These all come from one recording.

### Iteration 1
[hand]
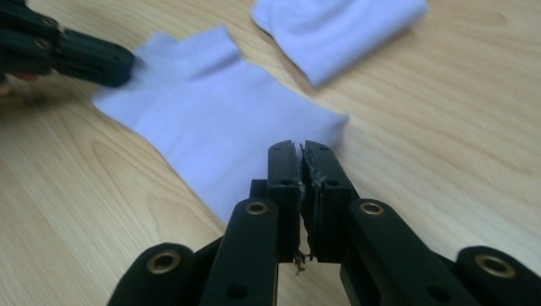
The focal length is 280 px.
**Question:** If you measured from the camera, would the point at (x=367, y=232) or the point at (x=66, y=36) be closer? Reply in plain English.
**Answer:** When the point at (x=367, y=232) and the point at (x=66, y=36) are compared by distance to the camera, the closer is the point at (x=367, y=232).


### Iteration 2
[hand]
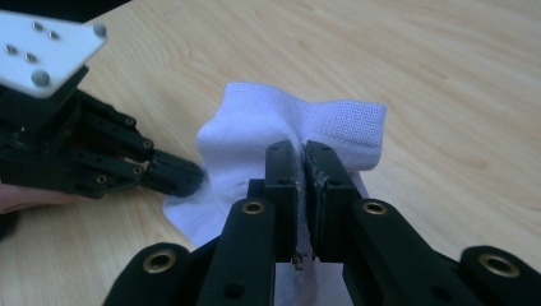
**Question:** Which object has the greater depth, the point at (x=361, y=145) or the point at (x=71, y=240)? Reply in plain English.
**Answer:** In this photo, of the point at (x=361, y=145) and the point at (x=71, y=240), the more distant one is the point at (x=71, y=240).

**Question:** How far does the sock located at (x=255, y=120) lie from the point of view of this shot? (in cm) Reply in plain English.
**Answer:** Relative to the camera, the sock located at (x=255, y=120) sits at a depth of 10.0 centimetres.

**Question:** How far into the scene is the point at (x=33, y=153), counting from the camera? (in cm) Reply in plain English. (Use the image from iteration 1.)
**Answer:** Relative to the camera, the point at (x=33, y=153) sits at a depth of 17.9 centimetres.


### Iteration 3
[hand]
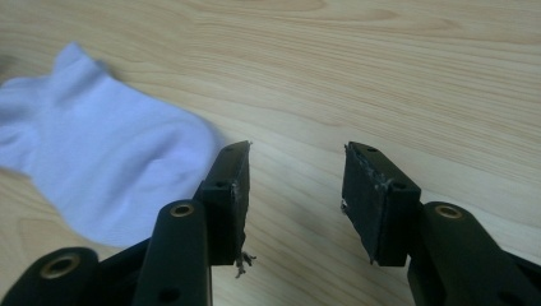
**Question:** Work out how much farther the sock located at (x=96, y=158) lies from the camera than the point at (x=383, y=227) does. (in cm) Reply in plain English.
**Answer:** Relative to the camera, the sock located at (x=96, y=158) is deeper than the point at (x=383, y=227) by 9.4 centimetres.

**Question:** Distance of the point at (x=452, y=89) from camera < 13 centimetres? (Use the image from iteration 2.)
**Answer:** No

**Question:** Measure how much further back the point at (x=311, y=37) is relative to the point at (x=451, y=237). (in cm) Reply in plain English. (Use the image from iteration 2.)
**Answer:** Compared with the point at (x=451, y=237), the point at (x=311, y=37) is farther from the lens by 13.1 centimetres.

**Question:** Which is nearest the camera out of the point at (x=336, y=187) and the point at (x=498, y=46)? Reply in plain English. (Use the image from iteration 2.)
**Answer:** Checking the point at (x=336, y=187) against the point at (x=498, y=46), the one with less depth is the point at (x=336, y=187).

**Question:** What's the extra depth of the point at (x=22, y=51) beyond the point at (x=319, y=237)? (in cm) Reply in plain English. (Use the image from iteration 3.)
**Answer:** The point at (x=22, y=51) is more remote from the camera than the point at (x=319, y=237) by 12.0 centimetres.

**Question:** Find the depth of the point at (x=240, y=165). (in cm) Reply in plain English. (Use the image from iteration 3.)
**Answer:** As far as I can tell, the point at (x=240, y=165) is 8.6 centimetres from the camera.

